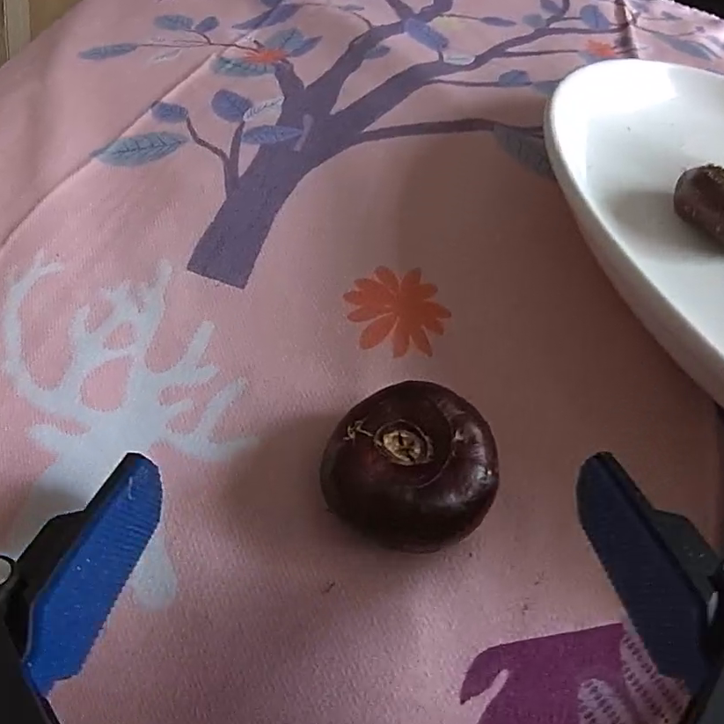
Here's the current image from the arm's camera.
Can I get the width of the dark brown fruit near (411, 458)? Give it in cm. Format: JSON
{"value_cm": 4.0}
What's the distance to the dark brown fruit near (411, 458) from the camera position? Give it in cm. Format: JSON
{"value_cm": 11.8}
